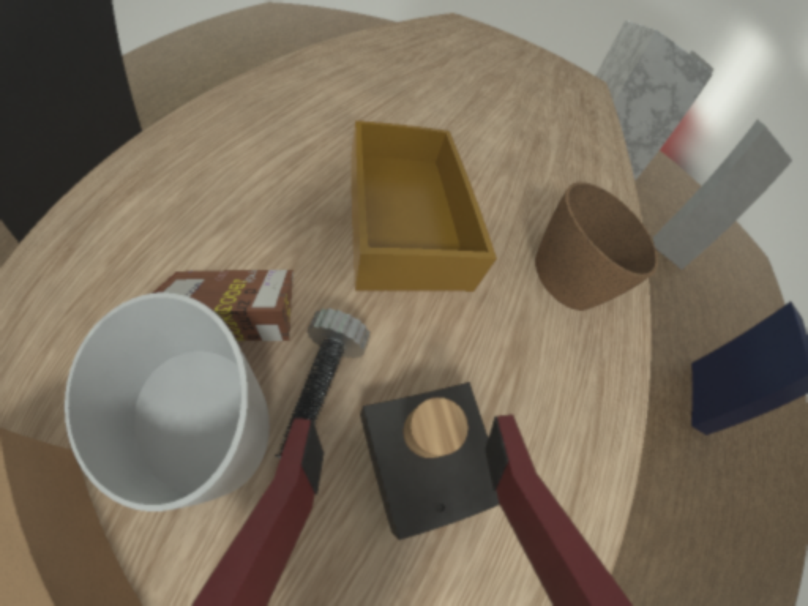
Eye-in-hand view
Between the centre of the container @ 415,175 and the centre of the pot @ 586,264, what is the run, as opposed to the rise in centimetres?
17
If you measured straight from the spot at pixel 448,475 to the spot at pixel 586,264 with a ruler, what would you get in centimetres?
18
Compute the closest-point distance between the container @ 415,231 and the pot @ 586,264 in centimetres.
6
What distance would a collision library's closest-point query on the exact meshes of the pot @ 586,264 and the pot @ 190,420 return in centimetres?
23
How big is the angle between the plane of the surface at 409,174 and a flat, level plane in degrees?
0
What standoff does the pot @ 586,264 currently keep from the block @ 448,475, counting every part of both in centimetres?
13
